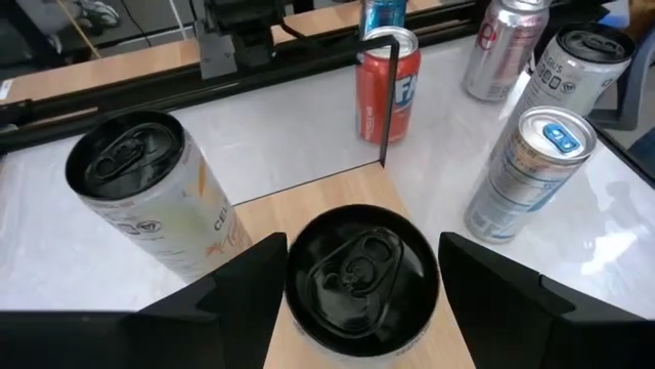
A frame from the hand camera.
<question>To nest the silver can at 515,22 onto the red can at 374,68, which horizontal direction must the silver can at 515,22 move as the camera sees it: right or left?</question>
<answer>Left.</answer>
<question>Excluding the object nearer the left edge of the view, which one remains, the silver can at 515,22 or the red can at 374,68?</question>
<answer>The silver can.</answer>
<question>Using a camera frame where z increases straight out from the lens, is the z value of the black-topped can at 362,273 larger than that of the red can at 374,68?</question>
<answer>No.</answer>
